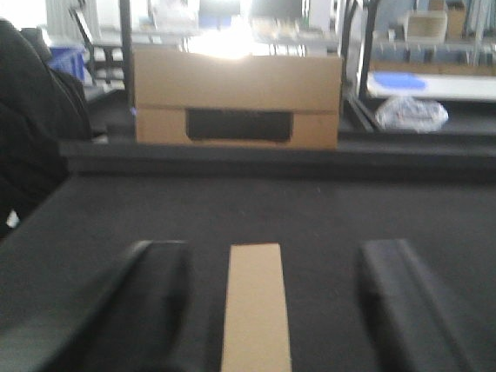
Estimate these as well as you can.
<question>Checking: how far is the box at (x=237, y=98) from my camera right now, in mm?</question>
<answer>960 mm</answer>
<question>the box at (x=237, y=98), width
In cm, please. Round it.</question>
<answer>20 cm</answer>
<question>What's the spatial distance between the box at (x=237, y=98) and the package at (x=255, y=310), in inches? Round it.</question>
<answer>25 in</answer>
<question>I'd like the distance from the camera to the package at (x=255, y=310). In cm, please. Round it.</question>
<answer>39 cm</answer>
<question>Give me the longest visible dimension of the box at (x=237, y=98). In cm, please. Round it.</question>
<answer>46 cm</answer>
